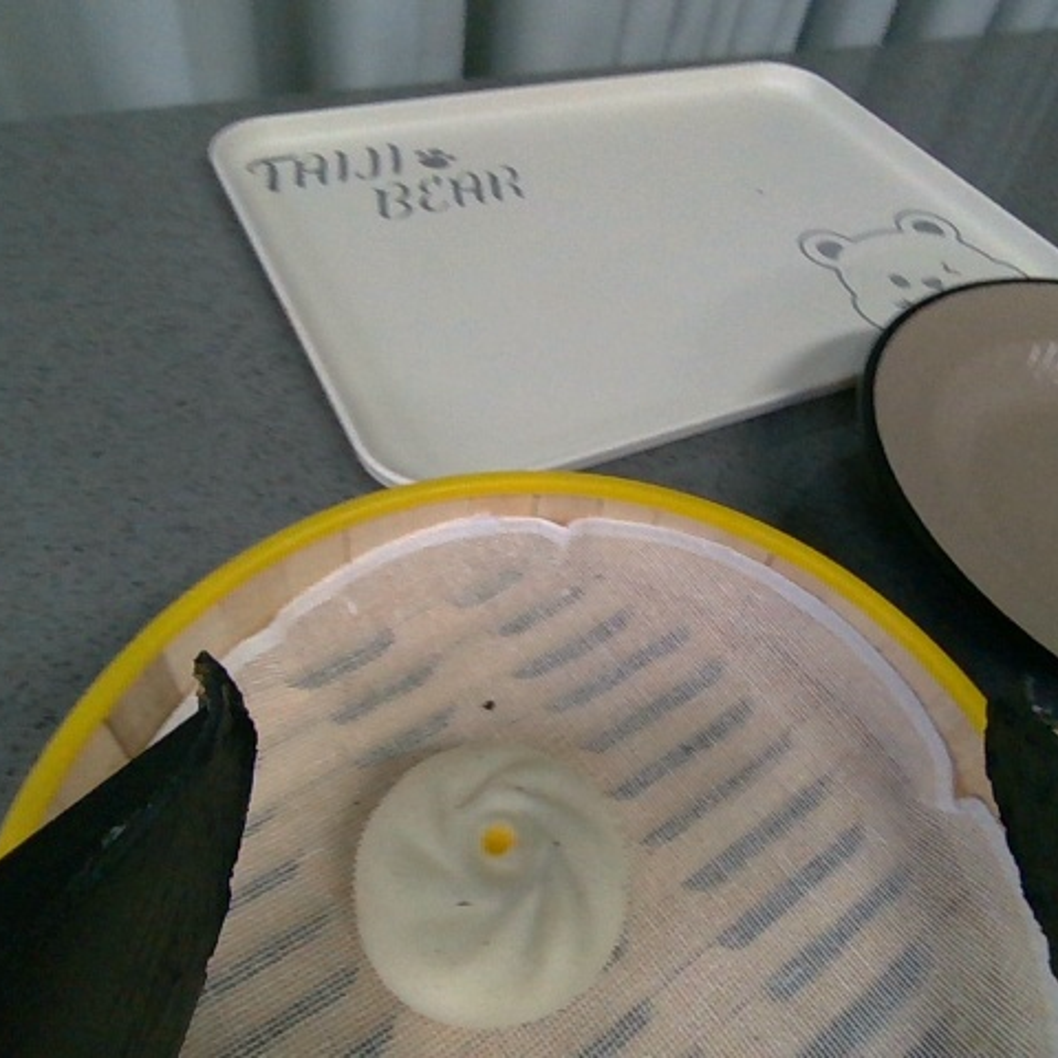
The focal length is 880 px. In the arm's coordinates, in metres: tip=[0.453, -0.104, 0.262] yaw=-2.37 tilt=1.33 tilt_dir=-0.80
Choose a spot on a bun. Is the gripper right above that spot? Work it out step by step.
Bun: pixel (492, 882)
Going straight down, the gripper lands at: (553, 1019)
Offset right in the image ≈ -0.013 m
Offset up in the image ≈ 0.020 m
Image right, in the arm's axes = (cos(yaw), sin(yaw)) = (cos(-2.37), sin(-2.37)) = (-0.717, -0.697)
Image up, in the arm's axes = (-sin(yaw), cos(yaw)) = (0.697, -0.717)
Move = offset right × image right + offset up × image up = -0.013 × (-0.717, -0.697) + 0.020 × (0.697, -0.717) = (0.023, -0.005) m
Target = tip + move = (0.453, -0.104) + (0.023, -0.005) = (0.476, -0.109) m
Distance to move = √(0.023² + (-0.005)²) = 0.024 m
Lined up (within 0.02 m)? 0.024 ≥ 0.02, so no
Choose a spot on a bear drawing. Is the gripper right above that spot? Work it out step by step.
Bear drawing: pixel (911, 263)
Going straight down, the gripper lands at: (553, 1019)
Offset right in the image ≈ 0.187 m
Offset up in the image ≈ 0.360 m
Image right, in the arm's axes = (cos(yaw), sin(yaw)) = (cos(-2.37), sin(-2.37)) = (-0.717, -0.697)
Image up, in the arm's axes = (-sin(yaw), cos(yaw)) = (0.697, -0.717)
Move = offset right × image right + offset up × image up = 0.187 × (-0.717, -0.697) + 0.360 × (0.697, -0.717) = (0.117, -0.388) m
Target = tip + move = (0.453, -0.104) + (0.117, -0.388) = (0.570, -0.492) m
Distance to move = √(0.117² + (-0.388)²) = 0.405 m
Lined up (within 0.02 m)? 0.405 ≥ 0.02, so no
